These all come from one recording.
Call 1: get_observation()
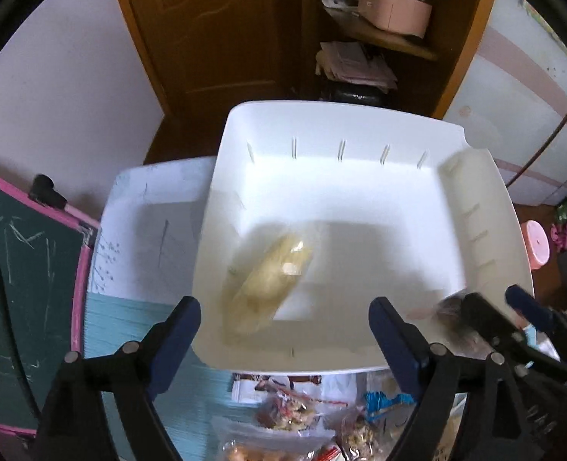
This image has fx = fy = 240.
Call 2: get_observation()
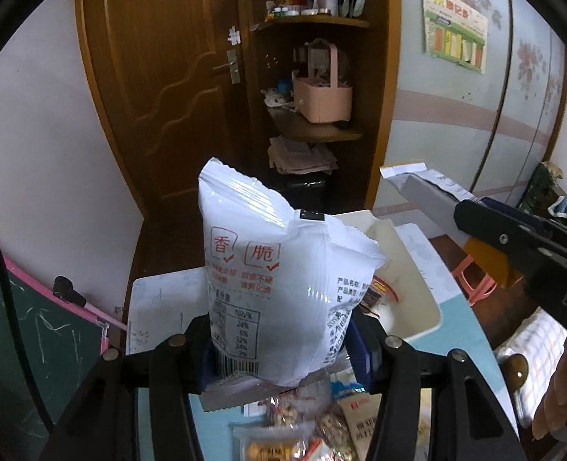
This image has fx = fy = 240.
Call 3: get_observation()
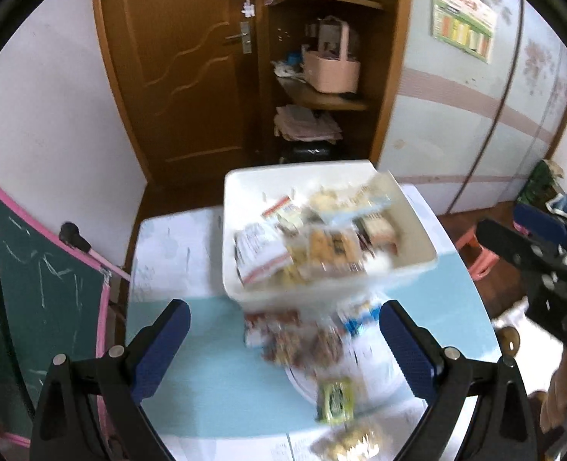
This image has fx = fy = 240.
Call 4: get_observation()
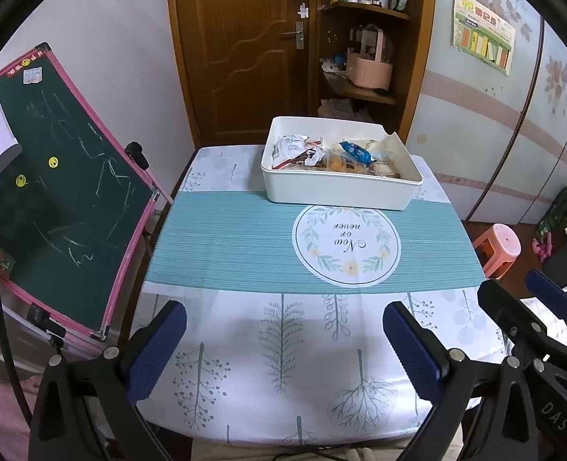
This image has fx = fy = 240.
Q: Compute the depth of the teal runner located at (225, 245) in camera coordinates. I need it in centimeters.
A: 40.9 centimetres
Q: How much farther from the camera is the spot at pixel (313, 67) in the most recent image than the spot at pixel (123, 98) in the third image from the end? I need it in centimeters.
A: 30.4 centimetres
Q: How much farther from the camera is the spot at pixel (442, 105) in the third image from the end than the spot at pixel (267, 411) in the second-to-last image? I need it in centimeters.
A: 40.9 centimetres
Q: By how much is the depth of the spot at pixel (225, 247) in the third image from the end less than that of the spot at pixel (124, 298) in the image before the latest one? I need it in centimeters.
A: 87.1 centimetres
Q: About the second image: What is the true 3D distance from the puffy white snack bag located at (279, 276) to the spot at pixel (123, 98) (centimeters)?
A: 140.9 centimetres
